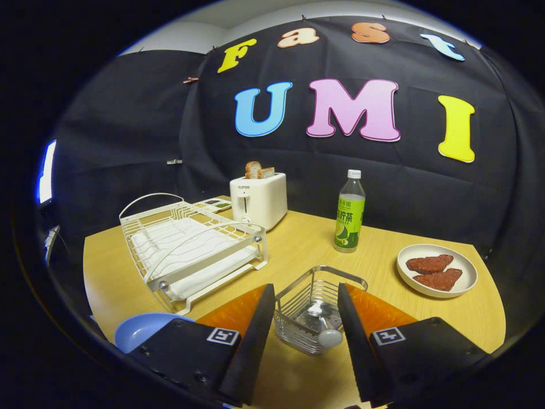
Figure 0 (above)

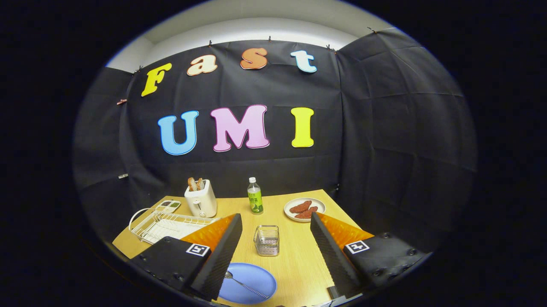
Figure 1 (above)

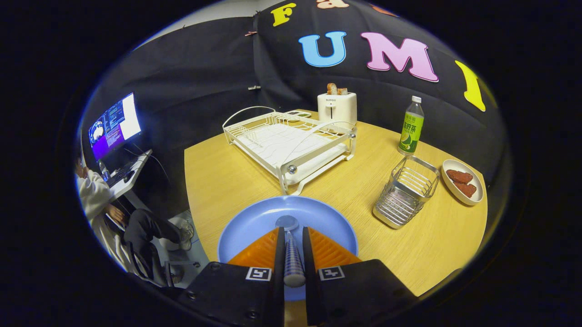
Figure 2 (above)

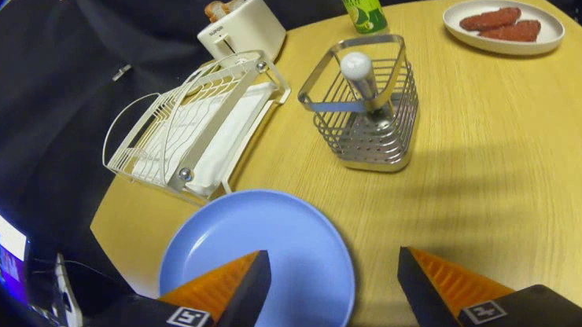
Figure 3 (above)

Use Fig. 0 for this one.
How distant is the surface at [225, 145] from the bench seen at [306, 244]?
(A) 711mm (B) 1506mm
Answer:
A
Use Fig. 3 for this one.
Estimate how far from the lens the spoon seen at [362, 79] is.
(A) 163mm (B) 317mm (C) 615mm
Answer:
A
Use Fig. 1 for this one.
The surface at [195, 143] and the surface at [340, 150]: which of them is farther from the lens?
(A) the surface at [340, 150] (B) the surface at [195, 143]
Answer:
A
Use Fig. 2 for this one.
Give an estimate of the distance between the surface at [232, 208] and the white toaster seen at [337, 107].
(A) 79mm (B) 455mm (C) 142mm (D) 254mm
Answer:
B
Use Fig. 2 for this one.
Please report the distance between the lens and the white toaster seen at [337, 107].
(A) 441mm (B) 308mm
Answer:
A
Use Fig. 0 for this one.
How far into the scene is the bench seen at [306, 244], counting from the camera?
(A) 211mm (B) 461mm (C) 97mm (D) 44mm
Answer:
B
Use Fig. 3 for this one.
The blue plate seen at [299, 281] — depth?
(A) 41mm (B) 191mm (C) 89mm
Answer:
B
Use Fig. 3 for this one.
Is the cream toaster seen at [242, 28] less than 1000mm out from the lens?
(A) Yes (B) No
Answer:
A
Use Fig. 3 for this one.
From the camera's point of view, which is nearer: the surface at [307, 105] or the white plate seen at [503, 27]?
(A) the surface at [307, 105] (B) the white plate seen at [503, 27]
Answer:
A
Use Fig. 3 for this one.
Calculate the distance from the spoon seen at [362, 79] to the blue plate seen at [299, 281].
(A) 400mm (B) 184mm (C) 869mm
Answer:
B
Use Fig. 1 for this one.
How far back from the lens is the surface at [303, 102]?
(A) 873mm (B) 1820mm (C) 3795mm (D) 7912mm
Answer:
A
